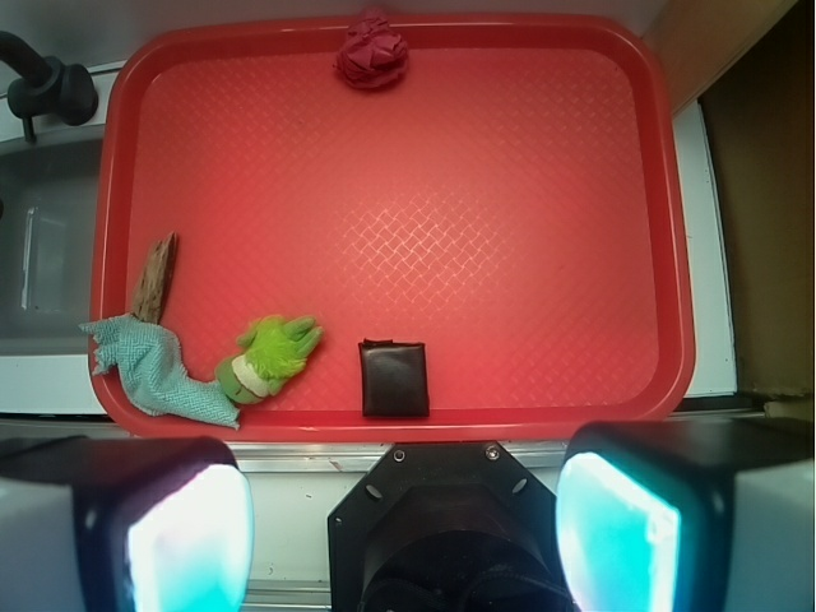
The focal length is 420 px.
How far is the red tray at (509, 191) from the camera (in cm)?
29.4
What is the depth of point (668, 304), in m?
0.281
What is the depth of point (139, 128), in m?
0.310
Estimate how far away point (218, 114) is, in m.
0.310
